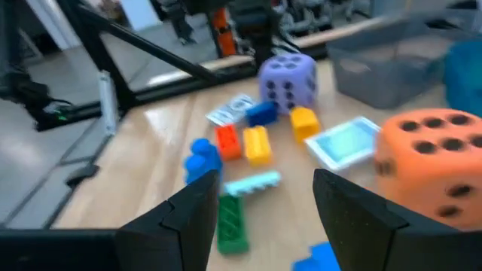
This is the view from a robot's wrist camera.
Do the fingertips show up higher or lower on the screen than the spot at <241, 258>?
Higher
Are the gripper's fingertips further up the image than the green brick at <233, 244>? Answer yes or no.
Yes
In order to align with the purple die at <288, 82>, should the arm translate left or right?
Right
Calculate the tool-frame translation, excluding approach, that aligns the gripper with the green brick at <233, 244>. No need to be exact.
Left 19 millimeters, down 127 millimeters
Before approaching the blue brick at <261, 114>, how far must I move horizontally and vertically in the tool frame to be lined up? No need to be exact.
Right 21 millimeters, down 51 millimeters
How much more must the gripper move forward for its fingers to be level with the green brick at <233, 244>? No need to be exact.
90 millimeters
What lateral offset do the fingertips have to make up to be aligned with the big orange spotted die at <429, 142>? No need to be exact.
Right 143 millimeters
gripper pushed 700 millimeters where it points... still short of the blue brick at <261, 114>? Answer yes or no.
No
